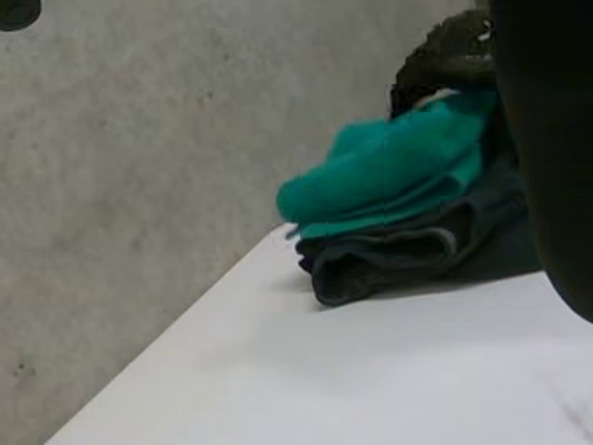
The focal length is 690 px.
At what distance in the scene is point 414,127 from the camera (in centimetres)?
54.9

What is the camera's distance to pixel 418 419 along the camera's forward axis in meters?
0.442

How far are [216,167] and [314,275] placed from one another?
35.0cm

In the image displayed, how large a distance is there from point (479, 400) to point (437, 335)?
0.302 ft

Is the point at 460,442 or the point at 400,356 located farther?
the point at 400,356

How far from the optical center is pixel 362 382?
0.507 m

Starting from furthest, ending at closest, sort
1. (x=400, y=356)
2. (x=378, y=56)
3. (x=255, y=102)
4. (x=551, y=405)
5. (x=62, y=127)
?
(x=378, y=56) > (x=255, y=102) > (x=62, y=127) > (x=400, y=356) > (x=551, y=405)

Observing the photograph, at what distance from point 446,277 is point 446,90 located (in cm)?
15.4

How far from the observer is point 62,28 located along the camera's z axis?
773 mm

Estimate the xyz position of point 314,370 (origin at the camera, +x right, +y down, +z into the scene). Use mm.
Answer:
(14, 119, 554)

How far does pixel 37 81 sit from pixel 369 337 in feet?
1.502

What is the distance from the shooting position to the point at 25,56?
28.74 inches

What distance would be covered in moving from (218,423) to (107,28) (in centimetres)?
51.4

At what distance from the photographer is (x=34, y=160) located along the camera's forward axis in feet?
2.350

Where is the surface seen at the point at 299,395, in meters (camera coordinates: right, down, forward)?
(0.001, 0.132, 0.529)

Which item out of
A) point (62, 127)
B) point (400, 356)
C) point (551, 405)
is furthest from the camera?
point (62, 127)

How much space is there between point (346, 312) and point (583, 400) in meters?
0.255

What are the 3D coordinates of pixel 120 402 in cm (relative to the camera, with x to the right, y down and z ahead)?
(-17.8, 18.1, 67.6)

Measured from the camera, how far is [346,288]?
2.035ft

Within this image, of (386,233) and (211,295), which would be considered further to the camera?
(211,295)

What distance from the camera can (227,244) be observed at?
3.012 ft

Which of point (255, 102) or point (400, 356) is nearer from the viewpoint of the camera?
point (400, 356)

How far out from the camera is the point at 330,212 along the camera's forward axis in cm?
63.5
